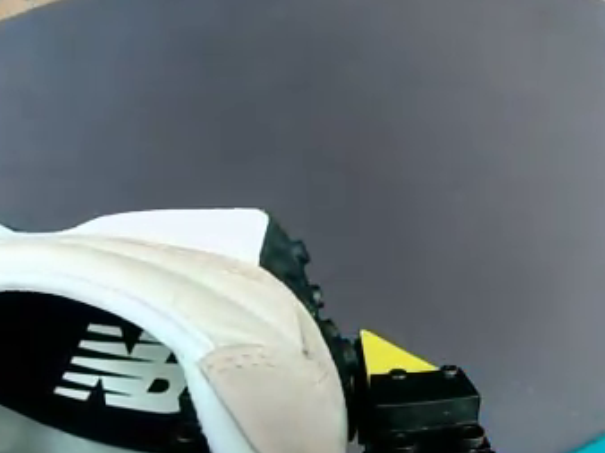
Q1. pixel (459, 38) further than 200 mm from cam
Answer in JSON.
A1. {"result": true}

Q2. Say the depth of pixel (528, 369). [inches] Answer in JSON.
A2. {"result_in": 13.1}

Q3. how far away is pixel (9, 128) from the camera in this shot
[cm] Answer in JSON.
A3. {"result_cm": 34.8}

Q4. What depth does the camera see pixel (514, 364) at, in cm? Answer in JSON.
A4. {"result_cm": 33.4}

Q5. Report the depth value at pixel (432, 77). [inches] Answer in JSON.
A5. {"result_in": 14.4}

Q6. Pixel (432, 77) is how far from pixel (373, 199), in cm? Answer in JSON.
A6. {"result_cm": 15.2}

